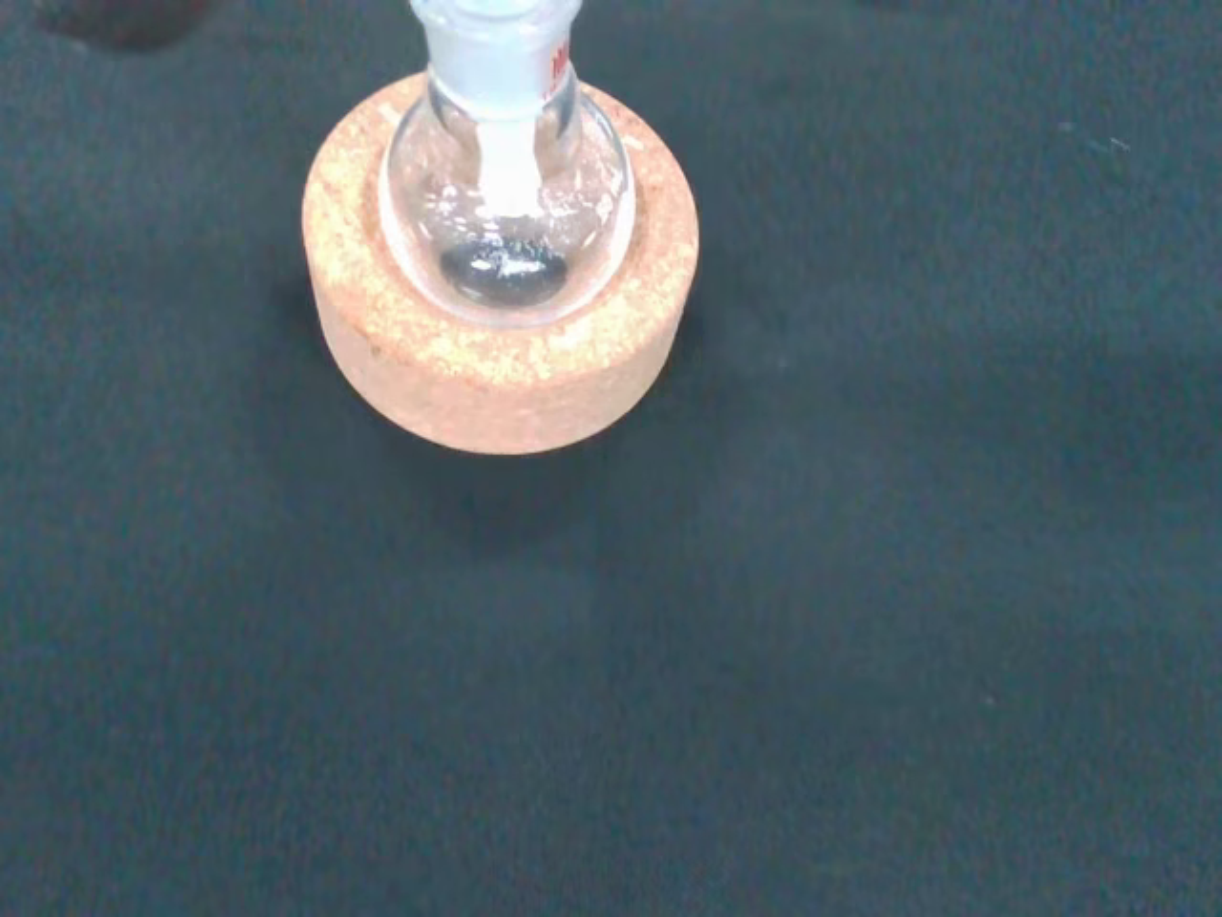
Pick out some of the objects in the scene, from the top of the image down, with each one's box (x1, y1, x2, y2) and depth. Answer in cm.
1. clear glass flask: [378, 0, 636, 327], 21.1 cm
2. round cork ring: [302, 75, 699, 455], 21.5 cm

